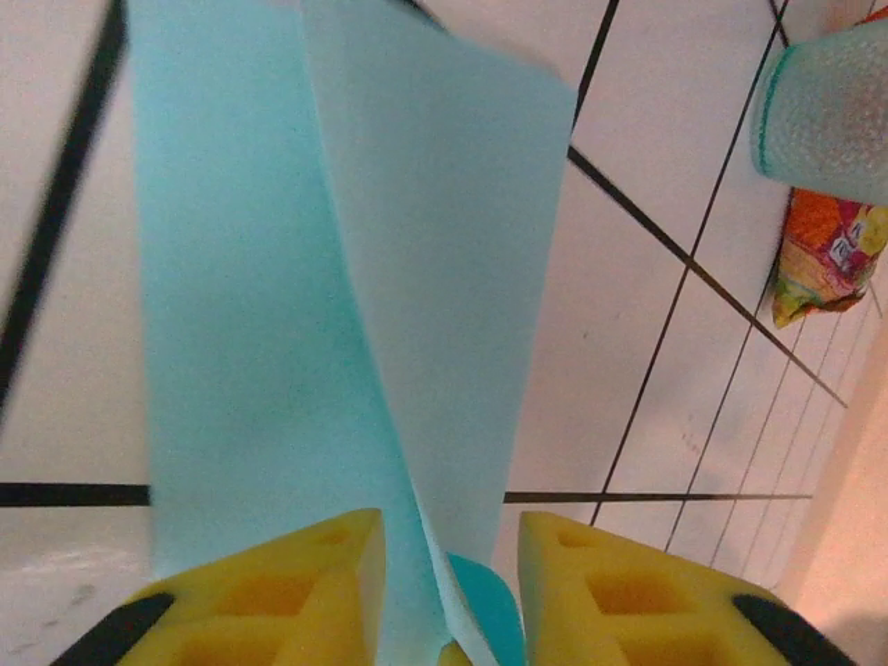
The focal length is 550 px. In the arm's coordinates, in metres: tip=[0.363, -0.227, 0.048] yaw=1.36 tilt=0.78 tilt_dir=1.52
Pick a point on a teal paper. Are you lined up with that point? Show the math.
Teal paper: pixel (275, 433)
Spot straight below the gripper: (327, 450)
Error right in the picture ≈ -0.011 m
Error up in the picture ≈ 0.008 m
Picture right, in the arm's axes = (cos(yaw), sin(yaw)) = (cos(1.36), sin(1.36)) = (0.209, 0.978)
Picture up, in the arm's axes = (-sin(yaw), cos(yaw)) = (-0.978, 0.209)
Move = error right · picture right + error up · picture up = -0.011 · (0.209, 0.978) + 0.008 · (-0.978, 0.209) = (-0.010, -0.009) m
New position = tip + move = (0.363, -0.227) + (-0.010, -0.009) = (0.353, -0.236) m
Length of the move = √((-0.010)² + (-0.009)²) = 0.013 m
Lined up (within 0.02 m)? 0.013 < 0.02, so yes
